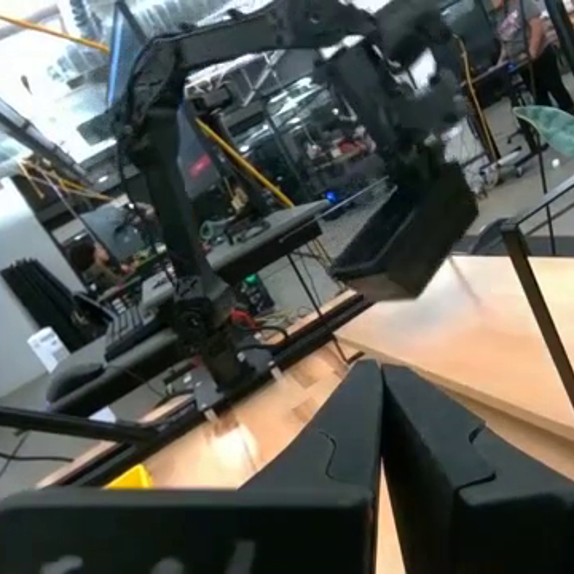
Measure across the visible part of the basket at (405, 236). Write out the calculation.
Physical size ~ 9.5 cm
Edge pixels: (378, 207), (443, 259)
Apparent size = sqrt((443 - 378)**2 + (259 - 207)**2) = 83 px
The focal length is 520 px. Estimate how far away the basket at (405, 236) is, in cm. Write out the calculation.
Depth = focal length * physical size / apparent size = 520 * 9.5 / 83 = 59.5 cm
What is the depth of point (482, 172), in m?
3.972
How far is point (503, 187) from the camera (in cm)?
389.1
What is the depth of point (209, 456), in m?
0.616
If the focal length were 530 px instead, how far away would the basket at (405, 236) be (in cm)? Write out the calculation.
Depth = focal length * physical size / apparent size = 530 * 9.5 / 83 = 60.7 cm
